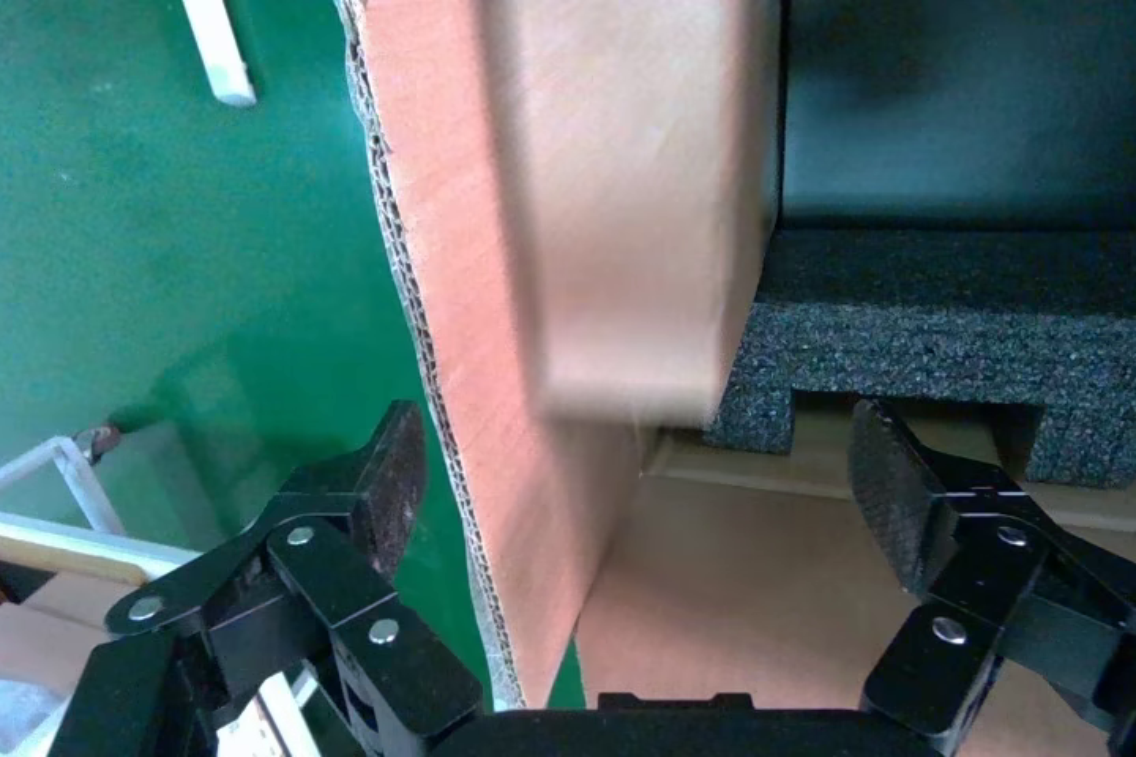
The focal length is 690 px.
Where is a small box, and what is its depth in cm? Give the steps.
Location: (30, 647)
Endpoints: (20, 680), (34, 610)
Size in pixels = sqrt((34 - 20)**2 + (680 - 610)**2) = 71 px
Physical size ~ 12.8 cm
Depth = focal length * physical size / size in pixels = 690 * 12.8 / 71 = 124.4 cm
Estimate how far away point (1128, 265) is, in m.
0.261
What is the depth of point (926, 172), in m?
0.308
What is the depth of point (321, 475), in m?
0.128
